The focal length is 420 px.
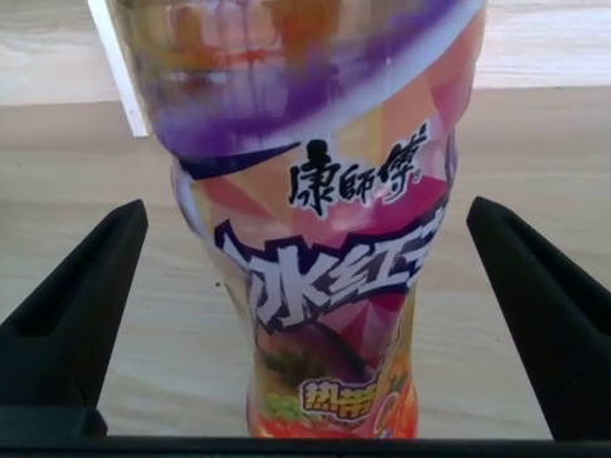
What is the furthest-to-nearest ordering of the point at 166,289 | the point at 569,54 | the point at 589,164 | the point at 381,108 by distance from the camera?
1. the point at 569,54
2. the point at 589,164
3. the point at 166,289
4. the point at 381,108

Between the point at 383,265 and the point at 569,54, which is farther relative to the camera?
the point at 569,54

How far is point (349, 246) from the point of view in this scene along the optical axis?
0.069 metres

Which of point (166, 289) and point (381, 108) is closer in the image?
point (381, 108)

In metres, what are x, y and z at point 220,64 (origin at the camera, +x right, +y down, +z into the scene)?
(-0.010, -0.020, 0.049)

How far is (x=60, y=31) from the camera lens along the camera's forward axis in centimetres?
47.6

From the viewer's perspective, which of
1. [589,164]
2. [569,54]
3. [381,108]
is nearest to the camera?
[381,108]

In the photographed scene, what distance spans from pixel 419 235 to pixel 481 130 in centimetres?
33.8

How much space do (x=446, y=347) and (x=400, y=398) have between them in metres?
0.082

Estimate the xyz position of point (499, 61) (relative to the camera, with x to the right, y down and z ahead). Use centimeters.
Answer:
(18.6, -16.1, 41.5)

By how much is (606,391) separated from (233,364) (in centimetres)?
16.1

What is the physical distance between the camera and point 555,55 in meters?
0.407

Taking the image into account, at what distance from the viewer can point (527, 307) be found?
9.5 centimetres

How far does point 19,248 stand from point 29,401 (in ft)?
0.944

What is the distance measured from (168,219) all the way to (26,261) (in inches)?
4.00

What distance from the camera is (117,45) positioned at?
0.373 m

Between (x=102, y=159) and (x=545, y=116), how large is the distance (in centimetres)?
41.0

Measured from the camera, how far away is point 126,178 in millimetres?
361

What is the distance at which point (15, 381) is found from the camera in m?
0.064

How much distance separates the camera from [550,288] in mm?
88

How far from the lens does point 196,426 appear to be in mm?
179

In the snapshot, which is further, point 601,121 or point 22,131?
point 22,131

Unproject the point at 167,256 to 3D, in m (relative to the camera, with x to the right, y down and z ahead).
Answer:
(-0.091, 0.018, 0.273)
